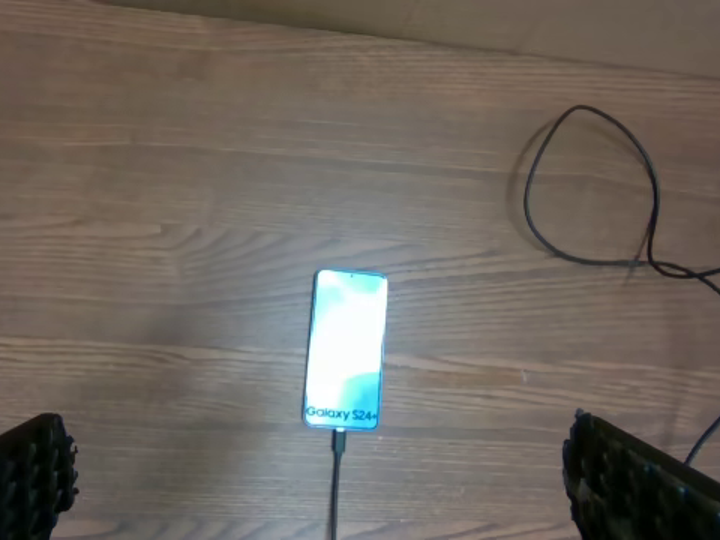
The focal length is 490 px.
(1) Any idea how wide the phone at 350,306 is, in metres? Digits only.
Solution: 0.076
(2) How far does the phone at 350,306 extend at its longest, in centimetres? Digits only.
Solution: 15.8
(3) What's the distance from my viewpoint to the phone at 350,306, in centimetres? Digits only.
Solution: 50.3
